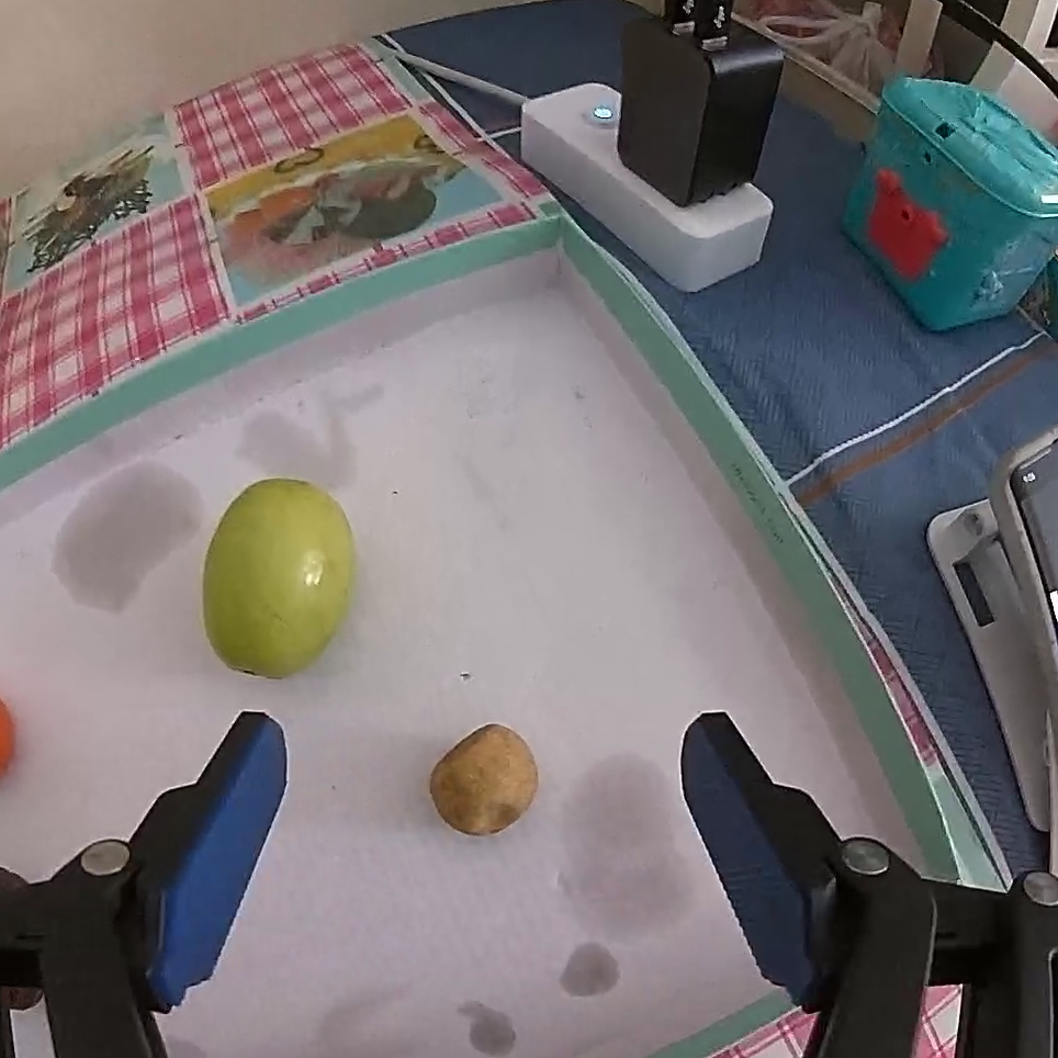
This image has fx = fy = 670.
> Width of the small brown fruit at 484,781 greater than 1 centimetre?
yes
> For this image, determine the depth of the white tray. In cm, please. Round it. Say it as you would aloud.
eighteen centimetres
